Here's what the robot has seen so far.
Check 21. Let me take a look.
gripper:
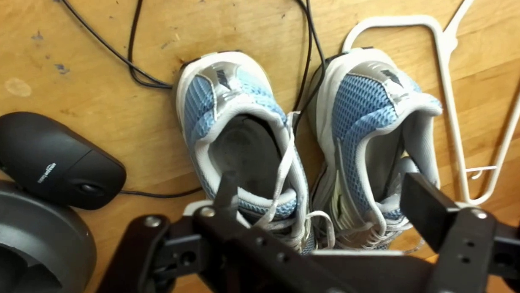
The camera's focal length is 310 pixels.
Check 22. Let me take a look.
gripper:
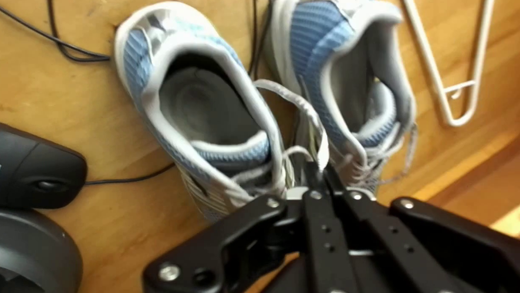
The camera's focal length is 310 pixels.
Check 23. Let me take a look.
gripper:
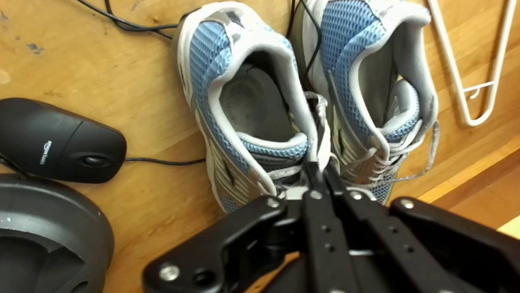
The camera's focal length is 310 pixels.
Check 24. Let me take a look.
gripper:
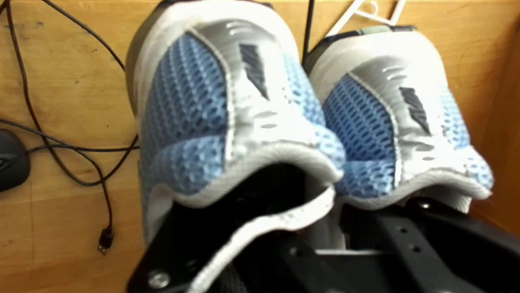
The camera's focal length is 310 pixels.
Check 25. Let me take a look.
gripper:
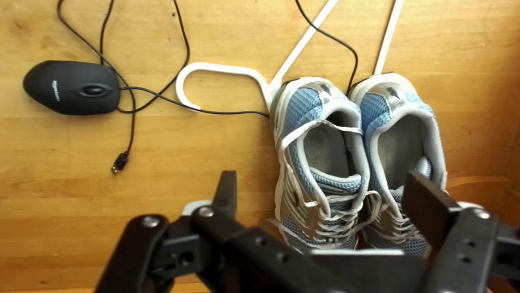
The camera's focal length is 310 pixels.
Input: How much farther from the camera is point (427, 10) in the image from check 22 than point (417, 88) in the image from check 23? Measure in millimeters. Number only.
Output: 75
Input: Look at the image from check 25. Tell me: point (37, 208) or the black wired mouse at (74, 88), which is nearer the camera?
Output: black wired mouse at (74, 88)
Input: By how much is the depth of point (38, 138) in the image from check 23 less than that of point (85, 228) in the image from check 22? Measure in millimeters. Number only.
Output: 60
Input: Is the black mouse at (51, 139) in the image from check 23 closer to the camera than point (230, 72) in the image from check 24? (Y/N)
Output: N
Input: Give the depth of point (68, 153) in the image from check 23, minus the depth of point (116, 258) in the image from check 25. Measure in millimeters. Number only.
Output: 160
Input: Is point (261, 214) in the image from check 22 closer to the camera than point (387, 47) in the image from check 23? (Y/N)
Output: Y
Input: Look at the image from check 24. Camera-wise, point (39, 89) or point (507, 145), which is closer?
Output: point (39, 89)
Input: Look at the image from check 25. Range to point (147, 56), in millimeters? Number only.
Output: 359
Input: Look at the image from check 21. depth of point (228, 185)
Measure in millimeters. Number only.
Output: 139
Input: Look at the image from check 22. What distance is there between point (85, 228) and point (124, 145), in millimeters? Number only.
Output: 97
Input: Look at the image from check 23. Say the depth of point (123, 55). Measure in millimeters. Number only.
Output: 258
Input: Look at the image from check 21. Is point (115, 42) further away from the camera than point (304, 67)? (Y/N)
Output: N
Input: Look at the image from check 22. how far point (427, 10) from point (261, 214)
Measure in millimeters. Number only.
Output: 327
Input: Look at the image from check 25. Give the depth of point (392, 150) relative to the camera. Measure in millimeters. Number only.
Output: 355
